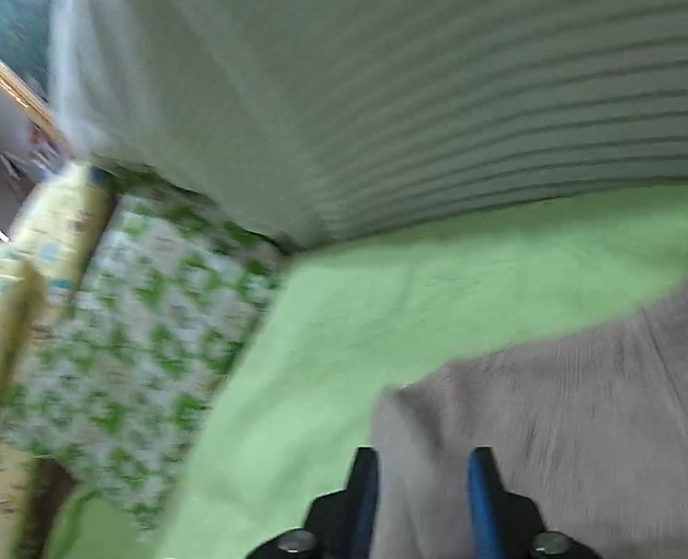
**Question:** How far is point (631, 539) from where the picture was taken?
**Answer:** 9.5 cm

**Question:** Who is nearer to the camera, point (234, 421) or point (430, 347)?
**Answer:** Point (430, 347)

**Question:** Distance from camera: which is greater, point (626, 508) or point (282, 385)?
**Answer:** Point (282, 385)

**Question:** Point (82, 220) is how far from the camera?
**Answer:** 39.4 cm

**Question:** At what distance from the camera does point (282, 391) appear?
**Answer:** 29.3 cm

